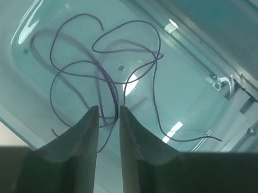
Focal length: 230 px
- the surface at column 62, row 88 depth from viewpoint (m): 0.309
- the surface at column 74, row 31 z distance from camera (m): 0.312
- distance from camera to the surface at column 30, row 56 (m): 0.308
